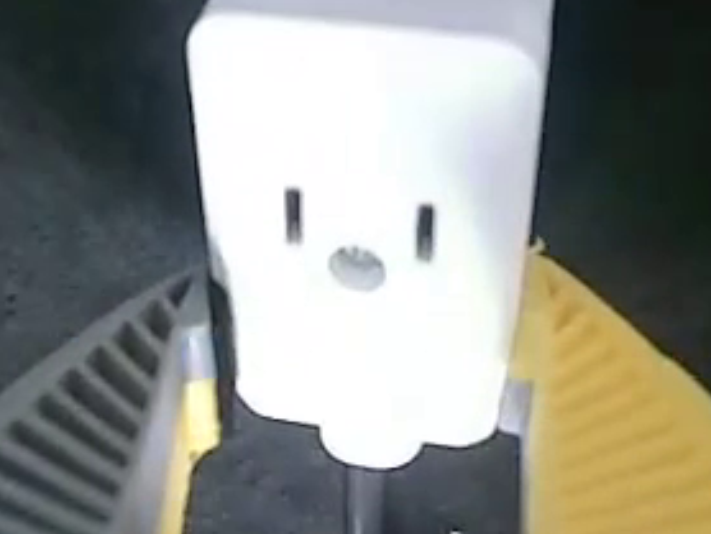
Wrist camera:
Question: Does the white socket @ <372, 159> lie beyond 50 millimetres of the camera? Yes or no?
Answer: yes

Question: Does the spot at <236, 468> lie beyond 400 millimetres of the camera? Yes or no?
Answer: no

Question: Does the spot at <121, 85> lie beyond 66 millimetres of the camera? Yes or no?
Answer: yes

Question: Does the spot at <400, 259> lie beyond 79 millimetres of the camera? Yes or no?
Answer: yes

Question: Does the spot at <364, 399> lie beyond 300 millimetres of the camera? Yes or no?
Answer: no

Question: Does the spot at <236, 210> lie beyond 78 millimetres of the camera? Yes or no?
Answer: yes

